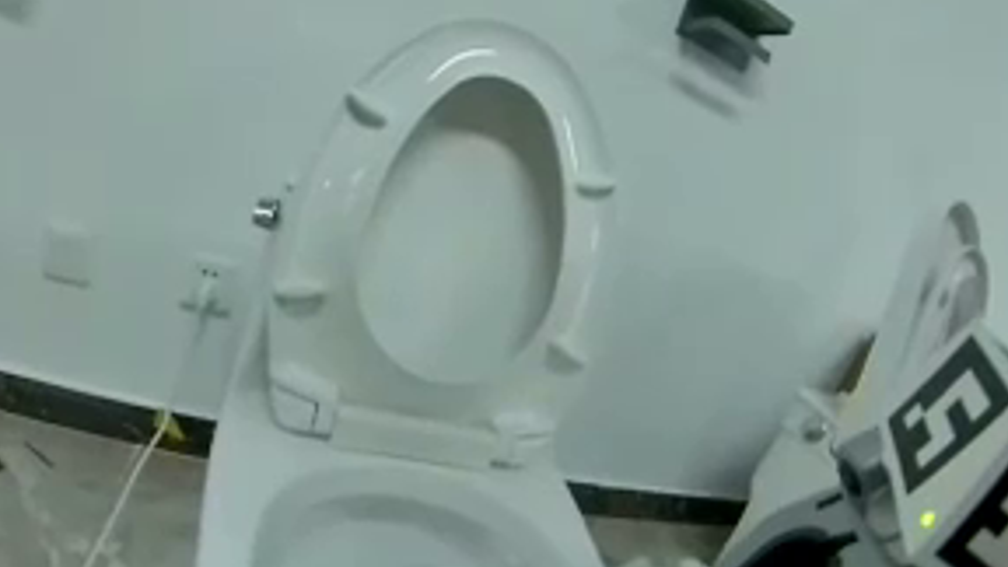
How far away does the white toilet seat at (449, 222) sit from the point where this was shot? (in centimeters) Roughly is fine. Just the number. 57
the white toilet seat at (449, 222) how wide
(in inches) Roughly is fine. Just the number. 13
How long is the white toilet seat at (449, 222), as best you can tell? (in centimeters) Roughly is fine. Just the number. 45
